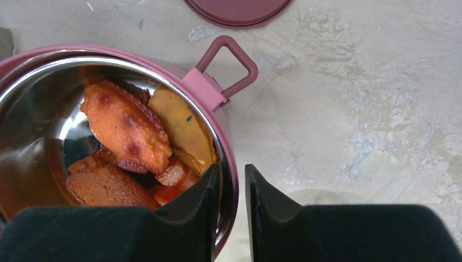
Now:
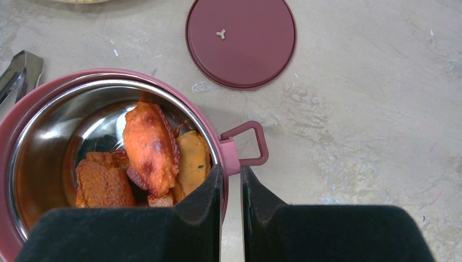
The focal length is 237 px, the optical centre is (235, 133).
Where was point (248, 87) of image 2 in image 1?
[255, 23]
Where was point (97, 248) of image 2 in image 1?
on the gripper
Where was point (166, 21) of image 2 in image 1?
out of view
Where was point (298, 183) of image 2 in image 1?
[325, 127]
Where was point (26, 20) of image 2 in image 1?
out of view
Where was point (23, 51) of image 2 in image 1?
out of view
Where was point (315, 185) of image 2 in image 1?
[344, 127]
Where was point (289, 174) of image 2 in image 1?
[314, 119]
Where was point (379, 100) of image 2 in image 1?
[421, 12]
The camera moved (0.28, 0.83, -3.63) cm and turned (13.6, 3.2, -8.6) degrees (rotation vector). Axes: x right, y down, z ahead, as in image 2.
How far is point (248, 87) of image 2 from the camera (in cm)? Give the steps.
In image 1: (255, 23)
Lens distortion: small
Corrected for the turn = (255, 23) rotated by (-13.6, -3.2, 8.6) degrees = (252, 89)
Disparity in x = 252 - 248 = 4 px, too small to triangulate
Depth by eye: about 31.4 cm
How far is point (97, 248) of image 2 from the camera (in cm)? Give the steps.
In image 1: it moves with the camera, so can't triangulate
Depth by eye: about 3.0 cm
